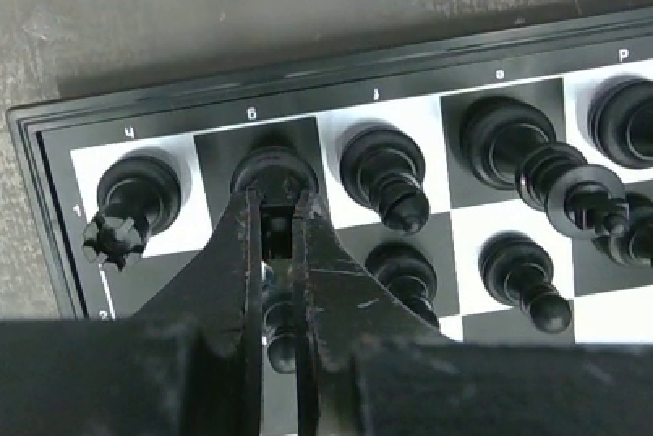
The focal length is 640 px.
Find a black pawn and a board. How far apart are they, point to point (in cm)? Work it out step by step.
Black pawn: pixel (517, 269), depth: about 18.1 cm
Board: pixel (200, 127), depth: about 18.1 cm
Gap in the image plane: about 10.0 cm
Depth gap = 18.1 - 18.1 = 0.0 cm
Total distance = sqrt(gap in the image plane^2 + depth gap^2) = sqrt(10.0^2 + 0.0^2) = 10.0 cm
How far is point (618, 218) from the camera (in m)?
0.123
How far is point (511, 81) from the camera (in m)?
0.179
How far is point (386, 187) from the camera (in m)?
0.153
